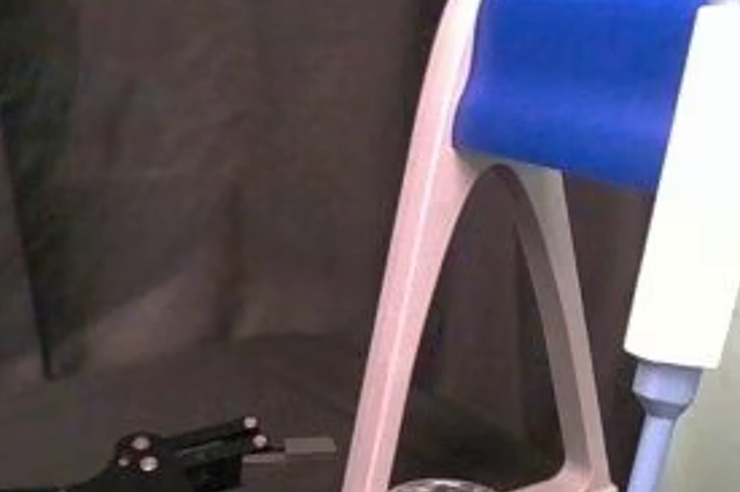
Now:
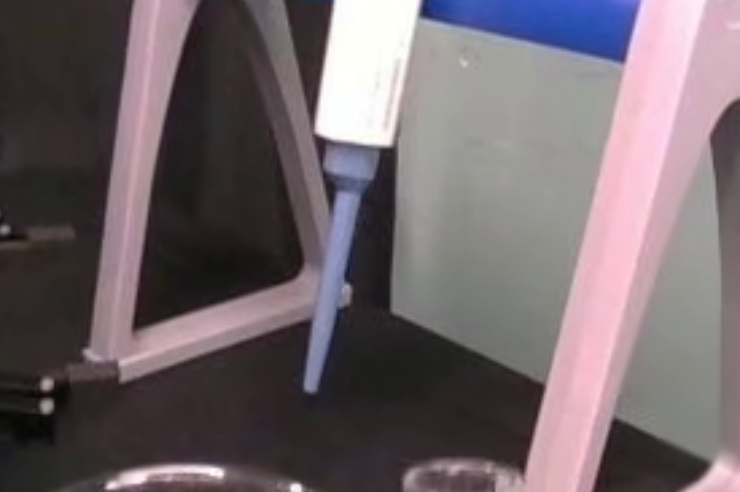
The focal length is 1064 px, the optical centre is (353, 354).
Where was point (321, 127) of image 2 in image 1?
[633, 343]
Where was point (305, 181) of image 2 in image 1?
[574, 369]
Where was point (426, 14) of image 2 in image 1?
out of view
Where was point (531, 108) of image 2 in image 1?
out of view
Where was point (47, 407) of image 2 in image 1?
out of view
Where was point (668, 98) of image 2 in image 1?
out of view
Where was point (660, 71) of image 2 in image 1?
out of view
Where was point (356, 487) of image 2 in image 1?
out of view
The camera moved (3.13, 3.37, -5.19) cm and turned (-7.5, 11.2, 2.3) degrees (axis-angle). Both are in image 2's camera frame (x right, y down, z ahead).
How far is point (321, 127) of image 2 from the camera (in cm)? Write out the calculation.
In image 1: (633, 343)
Lens distortion: small
With the camera's turn undone = (633, 343) rotated by (7.5, -11.2, -2.3) degrees = (417, 198)
Disparity in x = 417 - 321 = 96 px
Pixels from centre = 417 - 353 = 64 px
Depth = (focal length * move right - pixels from centre * move ahead) / disparity = (1064 * 3.13 - 64 * (-5.19)) / 96 = (3330.32 - (-332.16)) / 96 = 3662.48 / 96 = 38.2 cm
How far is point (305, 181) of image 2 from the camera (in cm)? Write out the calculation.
In image 1: (574, 369)
Lens distortion: small
With the camera's turn undone = (574, 369) rotated by (7.5, -11.2, -2.3) degrees = (361, 225)
Disparity in x = 361 - 305 = 56 px
Pixels from centre = 361 - 353 = 8 px
Depth = (focal length * move right - pixels from centre * move ahead) / disparity = (1064 * 3.13 - 8 * (-5.19)) / 56 = (3330.32 - (-41.52)) / 56 = 3371.84 / 56 = 60.2 cm
